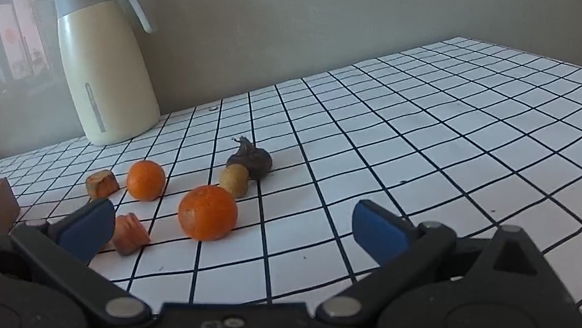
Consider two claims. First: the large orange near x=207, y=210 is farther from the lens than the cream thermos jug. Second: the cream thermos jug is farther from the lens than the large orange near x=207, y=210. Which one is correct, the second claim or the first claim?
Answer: the second claim
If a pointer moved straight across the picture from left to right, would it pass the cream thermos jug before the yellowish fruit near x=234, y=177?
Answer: yes
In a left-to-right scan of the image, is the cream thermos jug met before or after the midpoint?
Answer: before
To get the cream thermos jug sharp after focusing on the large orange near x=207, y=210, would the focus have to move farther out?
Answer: yes
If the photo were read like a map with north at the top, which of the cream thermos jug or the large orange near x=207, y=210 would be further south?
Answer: the large orange
